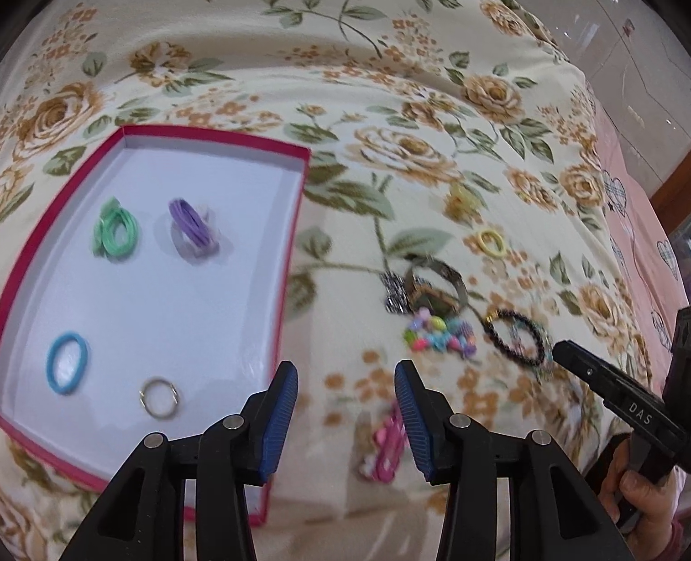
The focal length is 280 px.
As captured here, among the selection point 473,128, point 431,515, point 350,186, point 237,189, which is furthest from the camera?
point 473,128

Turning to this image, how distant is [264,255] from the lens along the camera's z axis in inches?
7.79

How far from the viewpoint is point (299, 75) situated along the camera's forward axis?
1.181 feet

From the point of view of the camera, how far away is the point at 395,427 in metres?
0.149

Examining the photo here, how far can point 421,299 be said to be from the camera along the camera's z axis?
20.3cm

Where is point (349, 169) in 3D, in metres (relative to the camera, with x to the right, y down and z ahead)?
(0.005, -0.117, 0.281)

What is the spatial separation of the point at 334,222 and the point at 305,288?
0.241ft

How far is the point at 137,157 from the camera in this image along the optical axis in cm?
20.4

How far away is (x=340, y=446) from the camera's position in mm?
143

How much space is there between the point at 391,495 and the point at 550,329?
0.763 ft

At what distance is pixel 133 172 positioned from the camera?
7.69 inches

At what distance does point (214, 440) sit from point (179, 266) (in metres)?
0.144

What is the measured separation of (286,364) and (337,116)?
0.336m

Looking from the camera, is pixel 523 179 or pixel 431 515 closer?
pixel 431 515

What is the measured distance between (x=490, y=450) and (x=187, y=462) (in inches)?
3.36

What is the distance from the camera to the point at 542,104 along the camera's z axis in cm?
48.0

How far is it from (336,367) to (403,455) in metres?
0.071

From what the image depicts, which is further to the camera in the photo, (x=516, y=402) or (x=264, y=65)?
(x=264, y=65)

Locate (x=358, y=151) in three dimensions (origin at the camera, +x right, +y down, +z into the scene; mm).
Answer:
(15, -148, 299)

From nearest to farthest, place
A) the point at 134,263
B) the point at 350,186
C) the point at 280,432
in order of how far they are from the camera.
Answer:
the point at 280,432 → the point at 134,263 → the point at 350,186

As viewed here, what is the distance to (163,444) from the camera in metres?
0.058

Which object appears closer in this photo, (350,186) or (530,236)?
(350,186)

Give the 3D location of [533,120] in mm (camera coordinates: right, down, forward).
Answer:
(467, -412, 502)
